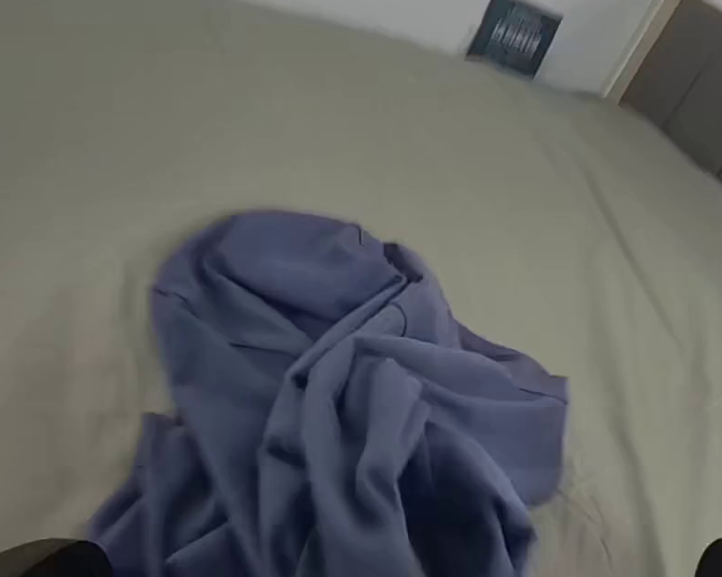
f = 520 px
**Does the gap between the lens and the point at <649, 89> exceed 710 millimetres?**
Yes

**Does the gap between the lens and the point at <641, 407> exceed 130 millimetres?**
Yes

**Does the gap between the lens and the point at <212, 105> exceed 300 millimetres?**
Yes

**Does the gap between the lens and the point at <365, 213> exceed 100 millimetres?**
Yes

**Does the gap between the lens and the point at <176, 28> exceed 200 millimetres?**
Yes

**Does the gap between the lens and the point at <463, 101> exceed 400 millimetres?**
Yes

